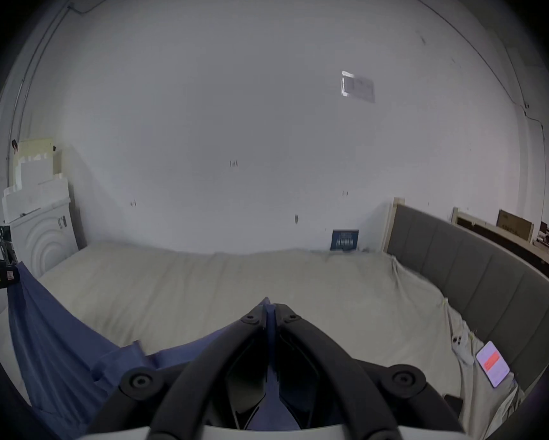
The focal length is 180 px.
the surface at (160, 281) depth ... 622 millimetres
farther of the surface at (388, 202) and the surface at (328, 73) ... the surface at (388, 202)
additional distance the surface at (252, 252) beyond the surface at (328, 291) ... 370 millimetres
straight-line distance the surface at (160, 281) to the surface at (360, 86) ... 1412 millimetres
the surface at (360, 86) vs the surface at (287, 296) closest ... the surface at (287, 296)
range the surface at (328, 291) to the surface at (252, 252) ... 499 millimetres
